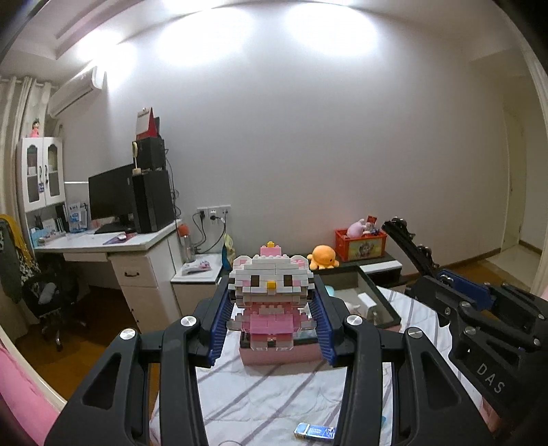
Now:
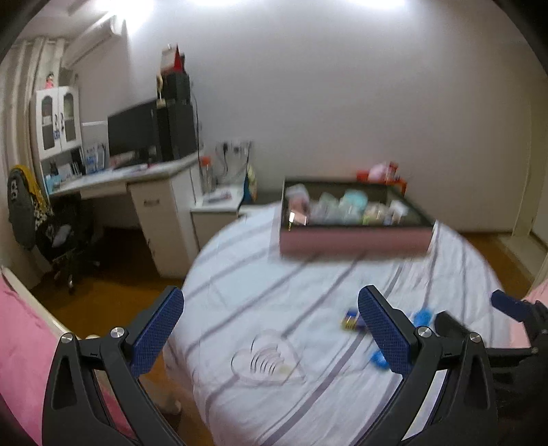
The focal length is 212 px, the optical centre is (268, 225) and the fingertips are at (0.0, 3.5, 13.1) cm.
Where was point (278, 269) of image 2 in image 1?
[240, 381]
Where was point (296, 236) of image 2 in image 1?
[255, 353]
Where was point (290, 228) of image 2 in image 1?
[247, 347]
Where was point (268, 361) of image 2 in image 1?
out of view
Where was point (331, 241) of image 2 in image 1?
[289, 355]
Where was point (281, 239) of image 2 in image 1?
[241, 354]
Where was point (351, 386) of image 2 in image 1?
out of view
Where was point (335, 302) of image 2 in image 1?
[290, 414]
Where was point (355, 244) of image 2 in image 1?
[314, 354]
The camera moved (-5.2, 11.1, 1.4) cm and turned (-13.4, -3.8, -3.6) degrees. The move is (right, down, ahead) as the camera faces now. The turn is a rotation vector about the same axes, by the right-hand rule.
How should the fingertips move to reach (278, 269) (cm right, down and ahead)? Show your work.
In image 1: (240, 381)
Lens distortion: too large to triangulate
Estimated depth ~ 29.6 cm
Right of the camera = (x - centre x) * depth / focal length = (278 - 268) * 29.6 / 212 = 1.4 cm
Down from the camera = (y - centre y) * depth / focal length = (269 - 225) * 29.6 / 212 = 6.1 cm
From the fingertips = (right, down, depth) - fingertips = (1.4, 6.1, 29.6) - (0.0, 3.5, 13.1) = (1.4, 2.6, 16.5) cm
Between the fingers? no
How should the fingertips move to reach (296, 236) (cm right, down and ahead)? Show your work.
In image 1: (255, 353)
Lens distortion: too large to triangulate
Estimated depth ~ 31.5 cm
Right of the camera = (x - centre x) * depth / focal length = (296 - 268) * 31.5 / 212 = 4.2 cm
Down from the camera = (y - centre y) * depth / focal length = (236 - 225) * 31.5 / 212 = 1.6 cm
From the fingertips = (right, down, depth) - fingertips = (4.2, 1.6, 31.5) - (0.0, 3.5, 13.1) = (4.2, -1.9, 18.4) cm
Between the fingers? no
